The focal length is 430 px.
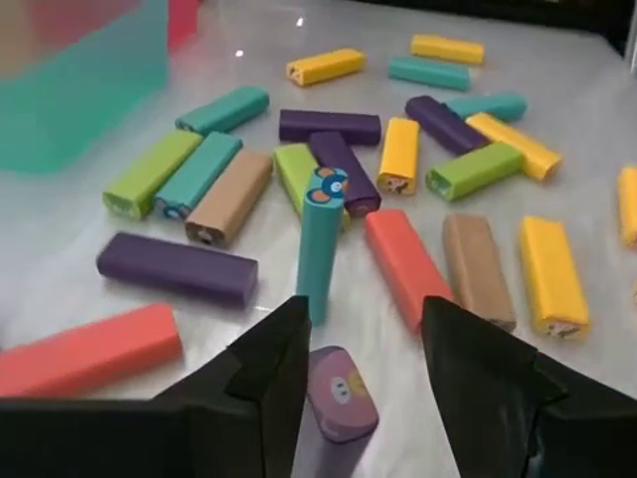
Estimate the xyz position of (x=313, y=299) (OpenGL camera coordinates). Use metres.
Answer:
(-0.002, -0.027, -0.192)

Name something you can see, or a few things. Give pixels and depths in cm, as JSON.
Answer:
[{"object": "purple block", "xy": [339, 397], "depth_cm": 10.5}, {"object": "teal block", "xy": [319, 246], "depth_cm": 17.0}]

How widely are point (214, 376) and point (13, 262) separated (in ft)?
0.688

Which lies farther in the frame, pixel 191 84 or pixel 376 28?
pixel 376 28

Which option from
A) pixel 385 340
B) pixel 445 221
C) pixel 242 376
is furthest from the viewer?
pixel 445 221

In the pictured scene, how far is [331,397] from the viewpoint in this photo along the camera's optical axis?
0.105 meters

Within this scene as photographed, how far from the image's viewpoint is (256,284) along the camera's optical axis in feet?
0.730

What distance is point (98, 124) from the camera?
303 millimetres

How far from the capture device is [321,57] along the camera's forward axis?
0.396 m

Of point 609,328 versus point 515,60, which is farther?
point 515,60

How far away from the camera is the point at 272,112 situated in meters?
0.351

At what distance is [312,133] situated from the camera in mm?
314

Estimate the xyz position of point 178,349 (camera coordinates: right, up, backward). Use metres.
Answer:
(-0.061, -0.048, -0.184)

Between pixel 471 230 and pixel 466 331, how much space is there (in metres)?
0.174

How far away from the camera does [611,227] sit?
0.280 meters

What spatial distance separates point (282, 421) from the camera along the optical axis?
0.246 ft

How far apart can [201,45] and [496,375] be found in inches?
17.65

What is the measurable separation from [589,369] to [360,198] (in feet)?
0.479
